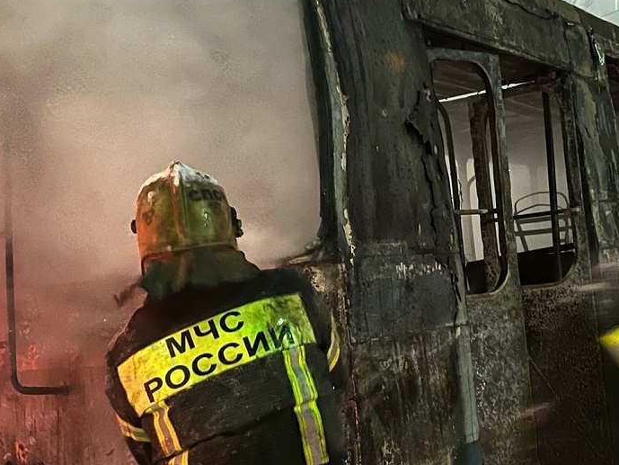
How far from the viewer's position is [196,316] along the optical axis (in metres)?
2.66

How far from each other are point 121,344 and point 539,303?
2.77 metres

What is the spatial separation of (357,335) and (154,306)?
734 millimetres

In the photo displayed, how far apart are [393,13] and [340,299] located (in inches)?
47.7

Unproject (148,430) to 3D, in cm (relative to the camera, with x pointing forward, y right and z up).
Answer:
(273, -48, -58)

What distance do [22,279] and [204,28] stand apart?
1.24 meters

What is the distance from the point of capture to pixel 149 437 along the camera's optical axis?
2.75 meters

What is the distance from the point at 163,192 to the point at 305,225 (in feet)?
2.09

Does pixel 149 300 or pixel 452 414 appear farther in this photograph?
pixel 452 414

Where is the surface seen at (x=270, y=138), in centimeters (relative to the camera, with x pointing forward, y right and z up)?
(331, -14, 34)

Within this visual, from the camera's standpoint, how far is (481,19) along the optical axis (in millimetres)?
4195

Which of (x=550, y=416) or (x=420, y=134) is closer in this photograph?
(x=420, y=134)

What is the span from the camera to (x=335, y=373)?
9.72 ft

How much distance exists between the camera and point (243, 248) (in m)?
3.36

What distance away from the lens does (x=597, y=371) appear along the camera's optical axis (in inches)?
187

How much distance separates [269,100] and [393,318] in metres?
0.90

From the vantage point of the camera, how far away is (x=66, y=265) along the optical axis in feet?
11.7

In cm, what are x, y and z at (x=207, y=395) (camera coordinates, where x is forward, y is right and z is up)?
(264, -29, -46)

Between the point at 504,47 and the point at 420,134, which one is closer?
the point at 420,134

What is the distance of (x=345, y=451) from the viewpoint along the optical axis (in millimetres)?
2975

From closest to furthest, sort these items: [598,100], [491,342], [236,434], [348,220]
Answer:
[236,434] < [348,220] < [491,342] < [598,100]

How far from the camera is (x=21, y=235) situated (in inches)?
141

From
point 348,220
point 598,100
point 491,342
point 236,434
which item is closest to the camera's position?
point 236,434
